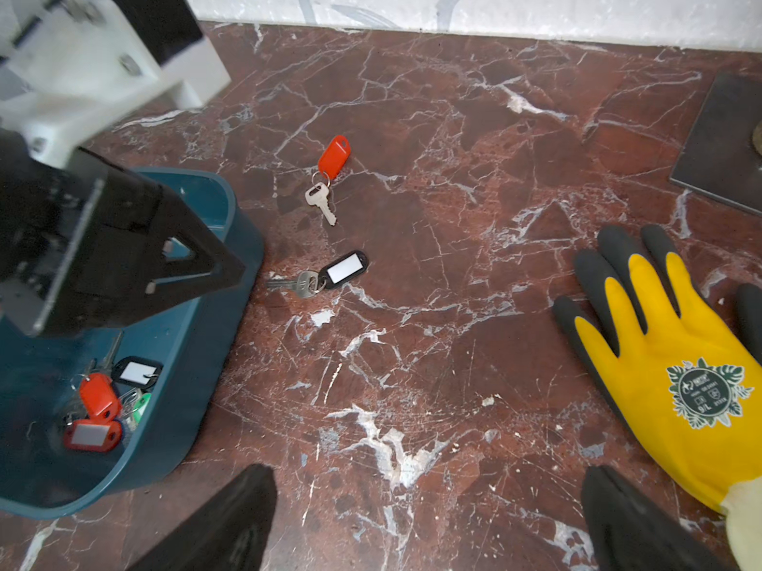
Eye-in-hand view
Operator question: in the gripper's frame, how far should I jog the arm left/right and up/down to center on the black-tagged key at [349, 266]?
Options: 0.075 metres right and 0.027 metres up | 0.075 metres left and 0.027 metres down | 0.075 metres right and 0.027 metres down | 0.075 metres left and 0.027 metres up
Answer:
0.075 metres left and 0.027 metres down
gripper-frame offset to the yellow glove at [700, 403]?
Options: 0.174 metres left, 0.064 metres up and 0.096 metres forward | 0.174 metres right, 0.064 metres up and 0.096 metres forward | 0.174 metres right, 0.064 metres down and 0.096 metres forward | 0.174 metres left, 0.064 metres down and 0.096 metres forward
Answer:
0.174 metres right, 0.064 metres down and 0.096 metres forward
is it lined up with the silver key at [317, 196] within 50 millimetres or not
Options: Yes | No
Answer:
No
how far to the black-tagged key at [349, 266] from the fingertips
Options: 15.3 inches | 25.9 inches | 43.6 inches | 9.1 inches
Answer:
9.1 inches
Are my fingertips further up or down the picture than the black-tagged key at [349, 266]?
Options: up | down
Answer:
down
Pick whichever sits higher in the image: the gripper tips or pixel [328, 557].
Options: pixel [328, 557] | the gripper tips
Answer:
the gripper tips
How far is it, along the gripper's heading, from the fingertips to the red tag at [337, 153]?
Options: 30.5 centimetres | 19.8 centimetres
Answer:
30.5 centimetres
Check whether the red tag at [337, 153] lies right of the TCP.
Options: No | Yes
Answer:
No
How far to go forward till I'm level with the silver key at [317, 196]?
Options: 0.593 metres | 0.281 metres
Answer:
0.281 metres
